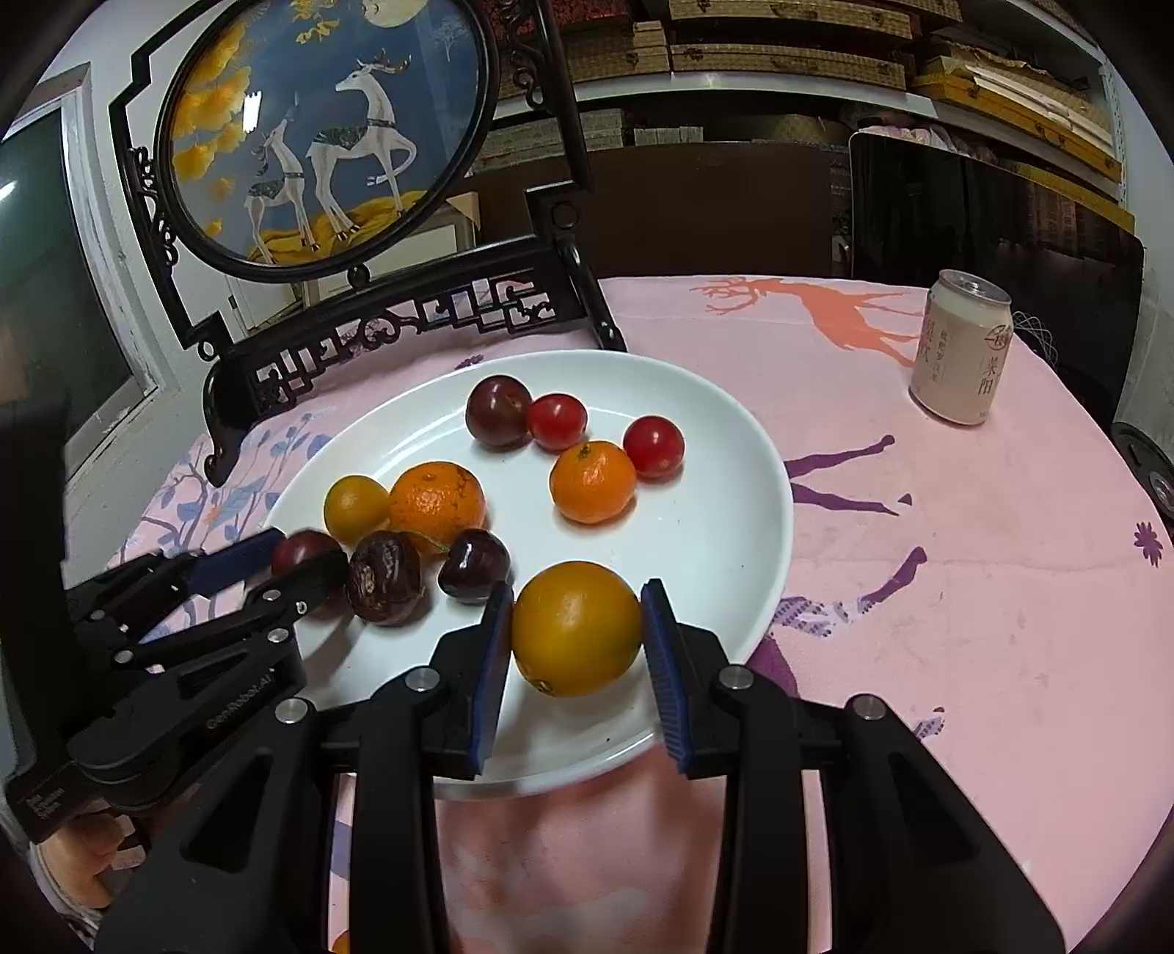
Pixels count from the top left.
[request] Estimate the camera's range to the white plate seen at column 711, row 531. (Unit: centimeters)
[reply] 18.6 cm
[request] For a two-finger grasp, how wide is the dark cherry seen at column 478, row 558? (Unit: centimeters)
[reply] 2.4 cm
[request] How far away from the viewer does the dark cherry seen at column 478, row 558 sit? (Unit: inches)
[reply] 6.7 in
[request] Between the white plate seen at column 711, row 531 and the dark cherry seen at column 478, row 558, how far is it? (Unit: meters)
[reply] 0.097 m
